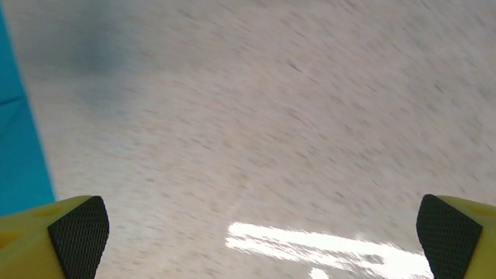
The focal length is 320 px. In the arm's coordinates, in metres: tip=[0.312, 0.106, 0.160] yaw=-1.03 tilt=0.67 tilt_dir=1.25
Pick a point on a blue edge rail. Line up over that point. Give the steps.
Blue edge rail: at (21, 185)
Spot straight below the gripper: (359, 146)
Gap right in the image ≈ -0.207 m
Gap up in the image ≈ -0.025 m
Image right, in the arm's axes = (cos(yaw), sin(yaw)) = (cos(-1.03), sin(-1.03)) = (0.515, -0.857)
Image up, in the arm's axes = (-sin(yaw), cos(yaw)) = (0.857, 0.515)
Move = gap right * image right + gap up * image up = -0.207 * (0.515, -0.857) + (-0.025) * (0.857, 0.515) = (-0.128, 0.165) m
New position = tip + move = (0.312, 0.106) + (-0.128, 0.165) = (0.184, 0.271) m
Distance to move = sqrt((-0.128)^2 + 0.165^2) = 0.209 m
Lined up already (within 0.02 m)? 0.209 >= 0.02, so no
